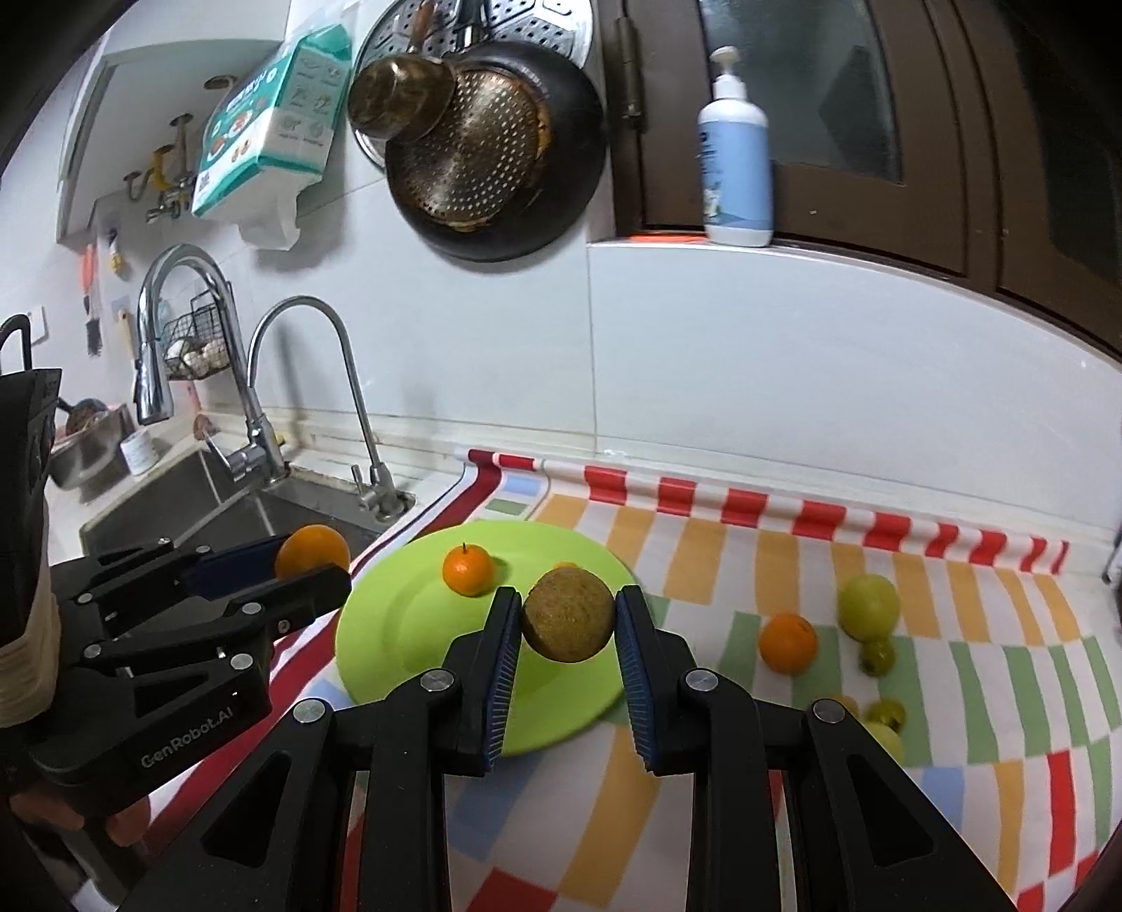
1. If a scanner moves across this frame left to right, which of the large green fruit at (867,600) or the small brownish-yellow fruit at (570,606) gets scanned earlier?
the small brownish-yellow fruit
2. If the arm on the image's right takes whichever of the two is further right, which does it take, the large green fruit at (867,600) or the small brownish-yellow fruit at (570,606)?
the large green fruit
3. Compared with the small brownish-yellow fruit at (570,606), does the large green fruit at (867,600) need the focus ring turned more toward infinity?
yes
